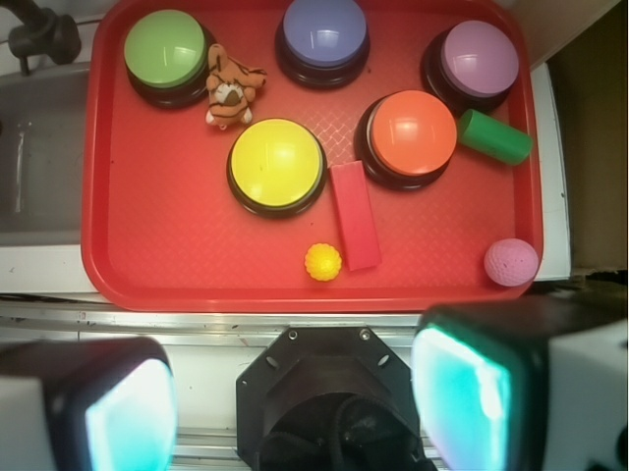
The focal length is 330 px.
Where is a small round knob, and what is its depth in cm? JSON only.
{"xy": [323, 263], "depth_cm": 26.6}
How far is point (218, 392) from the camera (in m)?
0.28
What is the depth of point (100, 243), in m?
0.28
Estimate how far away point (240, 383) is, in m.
0.26
